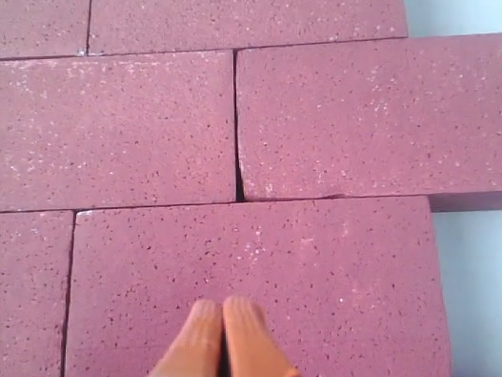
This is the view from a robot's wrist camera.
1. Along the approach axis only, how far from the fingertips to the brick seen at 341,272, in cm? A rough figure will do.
Approximately 17 centimetres.
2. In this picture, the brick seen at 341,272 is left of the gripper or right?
Should be right.
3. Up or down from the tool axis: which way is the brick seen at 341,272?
Shift down.
